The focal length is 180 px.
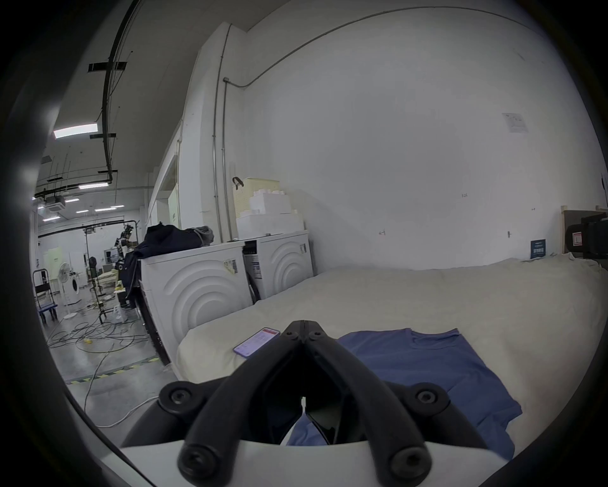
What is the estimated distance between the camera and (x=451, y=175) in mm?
896

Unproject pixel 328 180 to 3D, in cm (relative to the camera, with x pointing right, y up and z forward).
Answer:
(20.7, 54.4, 146.6)

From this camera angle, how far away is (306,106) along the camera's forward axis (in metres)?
1.458

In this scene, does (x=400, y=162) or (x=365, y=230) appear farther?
(x=365, y=230)

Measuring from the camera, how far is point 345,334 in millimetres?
520

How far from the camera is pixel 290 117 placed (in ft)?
5.213

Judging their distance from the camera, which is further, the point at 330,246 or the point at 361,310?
the point at 330,246

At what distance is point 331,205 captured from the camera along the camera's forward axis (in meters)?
1.493

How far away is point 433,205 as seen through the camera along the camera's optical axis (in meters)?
1.011

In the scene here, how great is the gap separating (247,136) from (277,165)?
2.539ft

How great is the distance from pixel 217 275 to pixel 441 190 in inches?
58.35

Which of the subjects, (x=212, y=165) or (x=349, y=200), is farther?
(x=212, y=165)

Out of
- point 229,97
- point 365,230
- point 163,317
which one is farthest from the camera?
point 229,97

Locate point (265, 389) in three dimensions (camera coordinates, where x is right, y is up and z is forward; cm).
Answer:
(-1.5, -5.5, 5.3)

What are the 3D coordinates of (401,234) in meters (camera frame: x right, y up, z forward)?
(0.702, 0.071, 1.183)

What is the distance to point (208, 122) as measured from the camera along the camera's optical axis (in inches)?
64.40

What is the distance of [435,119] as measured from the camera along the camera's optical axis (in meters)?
0.855

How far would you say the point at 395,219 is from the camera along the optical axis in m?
1.197

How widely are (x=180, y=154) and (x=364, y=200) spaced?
2570mm

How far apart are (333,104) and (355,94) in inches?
8.90

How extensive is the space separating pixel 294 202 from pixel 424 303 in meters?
1.427

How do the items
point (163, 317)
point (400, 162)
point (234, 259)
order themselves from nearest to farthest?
point (163, 317) → point (234, 259) → point (400, 162)

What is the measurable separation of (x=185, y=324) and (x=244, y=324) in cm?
31.3
